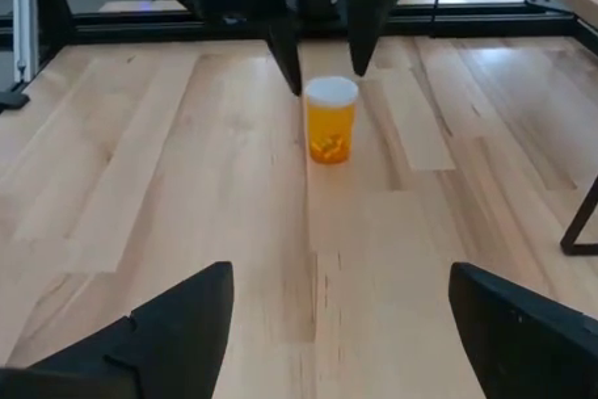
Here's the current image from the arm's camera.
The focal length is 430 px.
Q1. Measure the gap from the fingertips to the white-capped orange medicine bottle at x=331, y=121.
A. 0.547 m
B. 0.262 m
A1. B. 0.262 m

